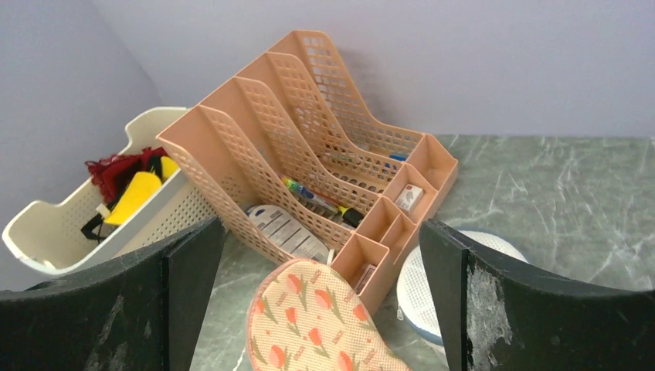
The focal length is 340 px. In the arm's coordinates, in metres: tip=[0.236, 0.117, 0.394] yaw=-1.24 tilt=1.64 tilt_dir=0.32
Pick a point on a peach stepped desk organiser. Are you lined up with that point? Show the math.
Peach stepped desk organiser: pixel (280, 123)
Going straight down, the gripper lands: below the picture
Offset right in the picture ≈ -0.139 m
Offset up in the picture ≈ 0.379 m
Picture right, in the arm's axes = (cos(yaw), sin(yaw)) = (cos(-1.24), sin(-1.24)) = (0.325, -0.946)
Picture up, in the arm's axes = (-sin(yaw), cos(yaw)) = (0.946, 0.325)
Move = offset right × picture right + offset up × picture up = -0.139 × (0.325, -0.946) + 0.379 × (0.946, 0.325) = (0.313, 0.255) m
New position = tip + move = (0.236, 0.117) + (0.313, 0.255) = (0.549, 0.372) m
Distance to move = √(0.313² + 0.255²) = 0.404 m
Lined up (within 0.02 m)? 0.404 ≥ 0.02, so no
